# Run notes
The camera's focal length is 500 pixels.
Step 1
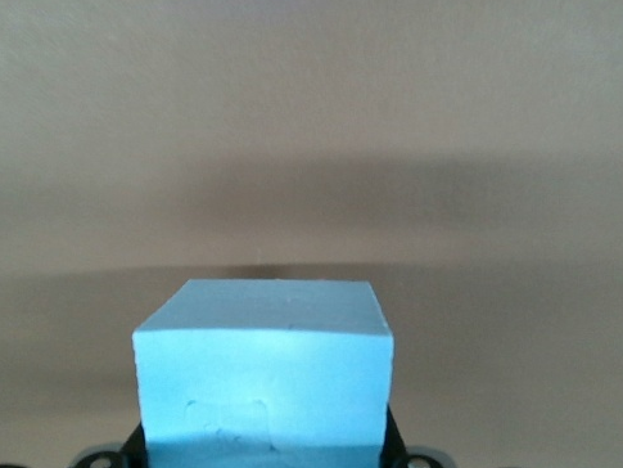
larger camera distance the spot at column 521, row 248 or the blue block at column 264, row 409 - The spot at column 521, row 248
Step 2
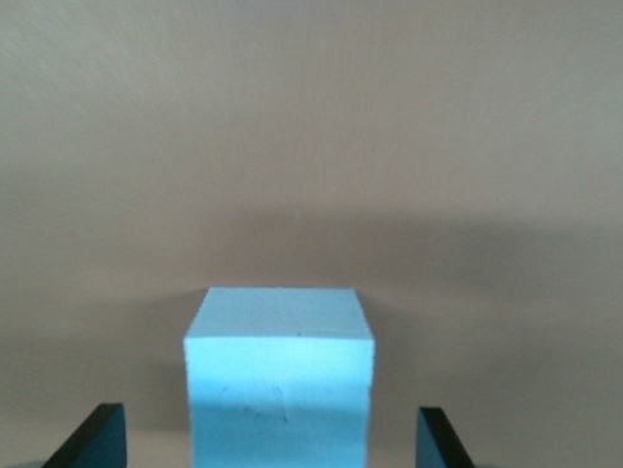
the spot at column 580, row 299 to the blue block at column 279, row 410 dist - 15 cm
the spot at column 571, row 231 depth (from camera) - 22 cm
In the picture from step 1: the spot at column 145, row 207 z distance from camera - 20 cm
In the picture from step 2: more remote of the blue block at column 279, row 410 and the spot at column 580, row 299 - The spot at column 580, row 299
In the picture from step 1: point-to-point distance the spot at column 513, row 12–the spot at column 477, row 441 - 20 cm
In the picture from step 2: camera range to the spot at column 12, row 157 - 20 cm
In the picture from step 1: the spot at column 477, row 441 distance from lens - 25 cm
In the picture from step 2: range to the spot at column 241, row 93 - 20 cm
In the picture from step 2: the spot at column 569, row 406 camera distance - 23 cm
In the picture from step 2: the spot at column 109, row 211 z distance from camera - 21 cm
